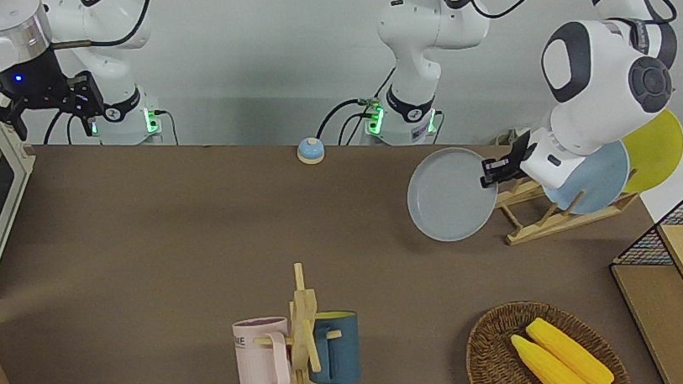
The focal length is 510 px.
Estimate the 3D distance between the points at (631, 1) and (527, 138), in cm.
22.9
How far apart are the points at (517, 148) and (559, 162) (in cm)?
9.0
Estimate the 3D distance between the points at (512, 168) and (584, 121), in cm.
17.8
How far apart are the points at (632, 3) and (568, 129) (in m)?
0.209
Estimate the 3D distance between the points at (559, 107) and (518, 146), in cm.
9.7
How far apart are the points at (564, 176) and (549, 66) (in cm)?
16.1
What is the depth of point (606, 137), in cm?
70.5
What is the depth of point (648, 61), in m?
0.644
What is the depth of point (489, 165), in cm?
88.4
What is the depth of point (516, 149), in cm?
84.5
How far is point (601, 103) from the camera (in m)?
0.674
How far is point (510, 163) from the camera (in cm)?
86.2
